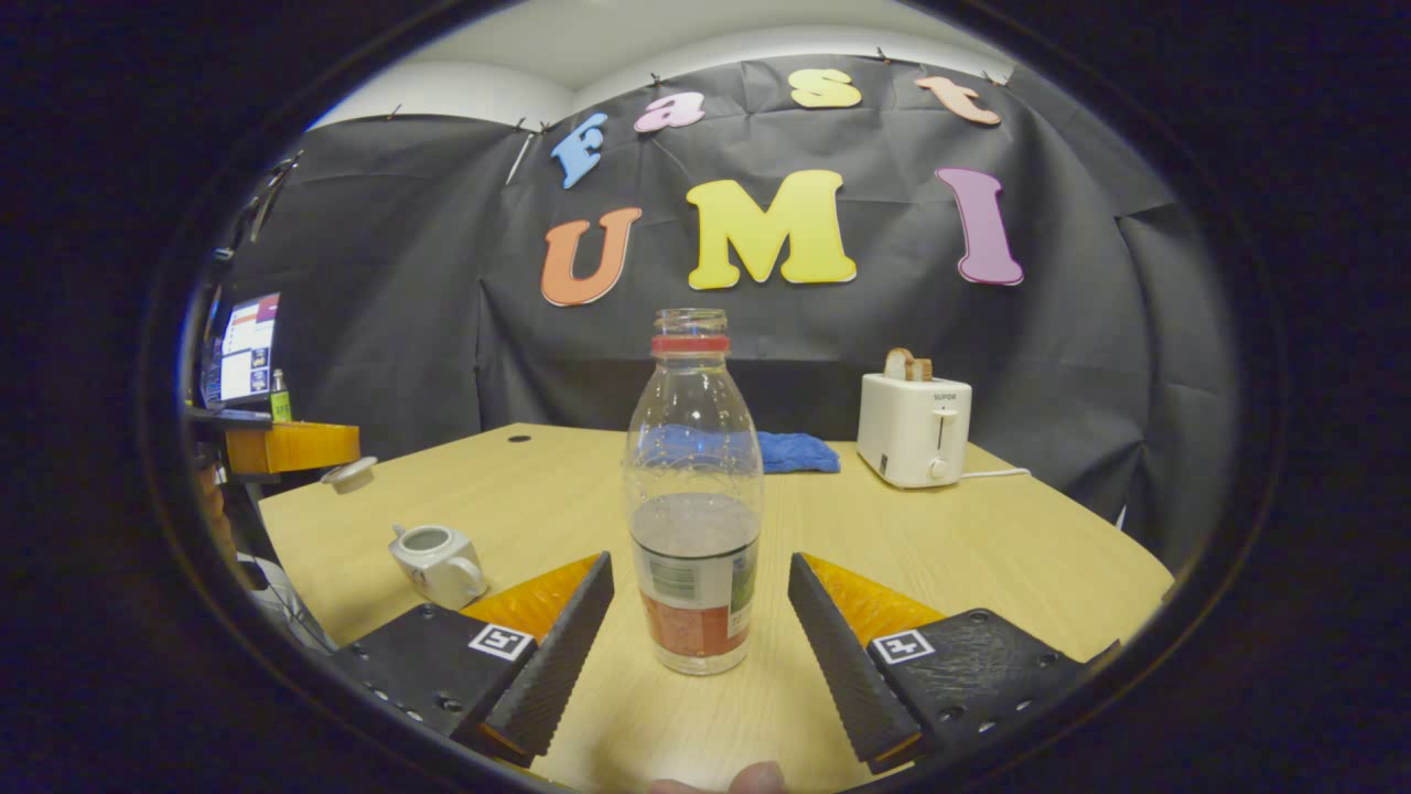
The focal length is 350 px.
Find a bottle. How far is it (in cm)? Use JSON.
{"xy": [692, 464], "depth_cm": 13.1}
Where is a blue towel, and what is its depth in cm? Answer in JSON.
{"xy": [796, 453], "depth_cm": 58.9}
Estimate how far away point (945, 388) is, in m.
0.399
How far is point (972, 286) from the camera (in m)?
0.504
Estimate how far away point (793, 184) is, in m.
0.649
